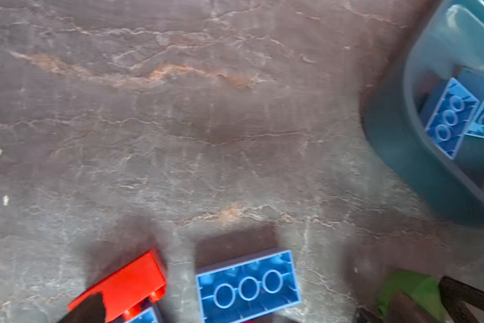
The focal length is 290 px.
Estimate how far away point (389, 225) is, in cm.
23.8
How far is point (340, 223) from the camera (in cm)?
22.9
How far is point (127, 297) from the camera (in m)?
0.159
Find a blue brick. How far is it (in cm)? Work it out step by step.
Location: (247, 287)
Endpoints: (199, 302), (295, 275)
Apparent span = sqrt((295 - 199)^2 + (302 - 275)^2) = 100 px
Real span: about 6.4 cm
Distance = focal length * real span / apparent span = 290 * 6.4 / 100 = 18.6 cm
